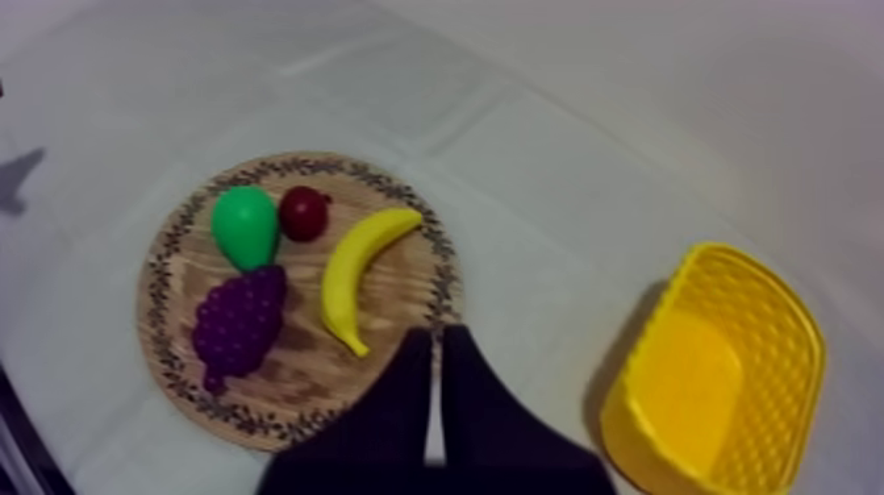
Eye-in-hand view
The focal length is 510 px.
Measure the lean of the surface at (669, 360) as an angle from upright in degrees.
89°

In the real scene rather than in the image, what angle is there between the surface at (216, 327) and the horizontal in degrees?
4°

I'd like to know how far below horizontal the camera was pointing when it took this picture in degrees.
57°

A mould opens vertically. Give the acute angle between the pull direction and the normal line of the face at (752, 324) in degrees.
81°

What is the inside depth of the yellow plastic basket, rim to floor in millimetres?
105 mm

